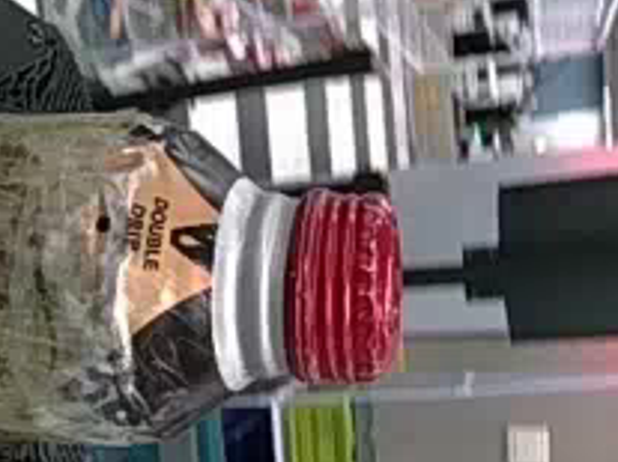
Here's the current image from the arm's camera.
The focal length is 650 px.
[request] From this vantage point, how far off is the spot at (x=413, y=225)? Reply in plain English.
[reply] In camera coordinates, the spot at (x=413, y=225) has a depth of 83.6 inches.
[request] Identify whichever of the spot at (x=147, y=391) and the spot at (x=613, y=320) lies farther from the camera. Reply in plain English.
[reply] Of the spot at (x=147, y=391) and the spot at (x=613, y=320), the one sitting further away is the spot at (x=613, y=320).
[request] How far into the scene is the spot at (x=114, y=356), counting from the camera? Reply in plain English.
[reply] From the lens, the spot at (x=114, y=356) is about 4.6 inches away.
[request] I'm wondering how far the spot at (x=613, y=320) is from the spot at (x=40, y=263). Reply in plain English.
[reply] A straight line from the spot at (x=40, y=263) to the spot at (x=613, y=320) would be 52.7 inches long.
